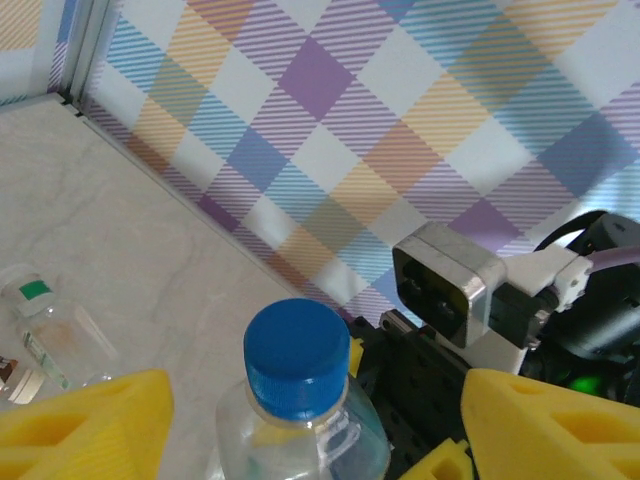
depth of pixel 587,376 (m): 0.232
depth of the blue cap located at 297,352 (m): 0.093
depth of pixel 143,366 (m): 0.488
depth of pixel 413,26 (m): 0.509
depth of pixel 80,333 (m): 0.465
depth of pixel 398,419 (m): 0.208
